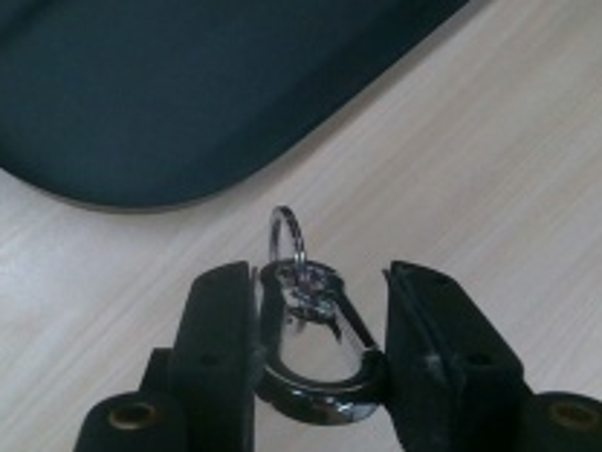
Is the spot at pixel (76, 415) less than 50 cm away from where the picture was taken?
Yes

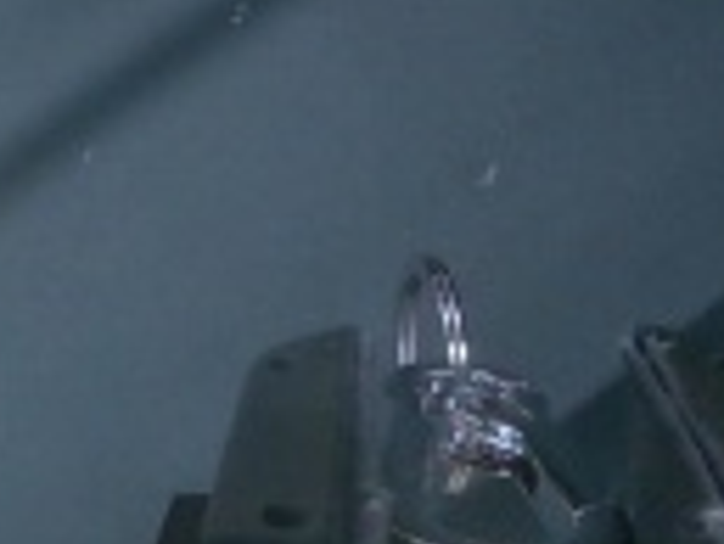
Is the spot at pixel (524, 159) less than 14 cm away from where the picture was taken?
No

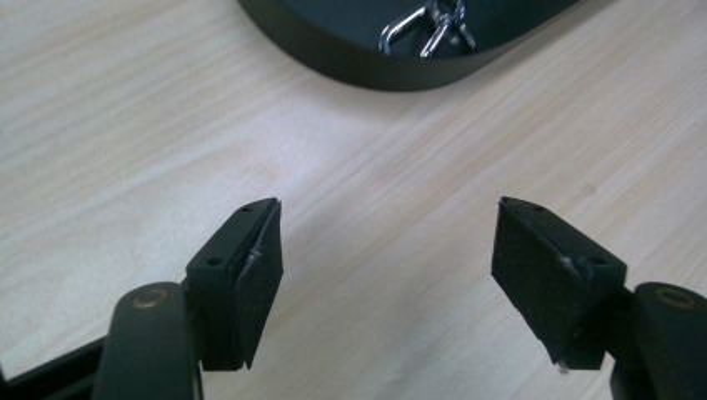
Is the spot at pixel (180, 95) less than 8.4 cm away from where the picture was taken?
No

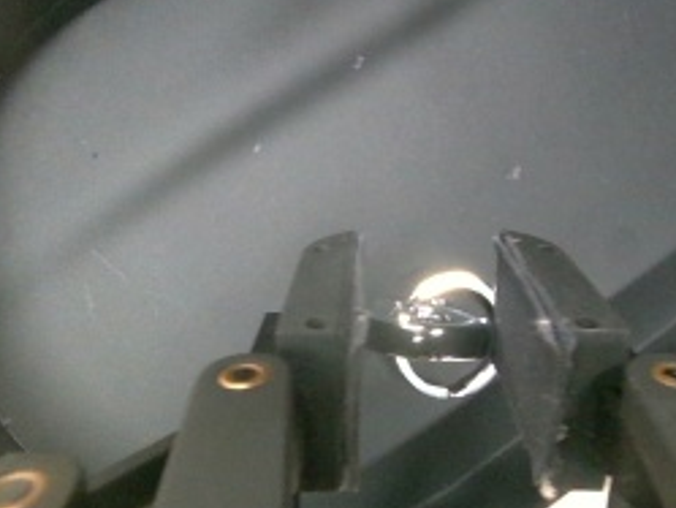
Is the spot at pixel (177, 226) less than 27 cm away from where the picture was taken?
Yes

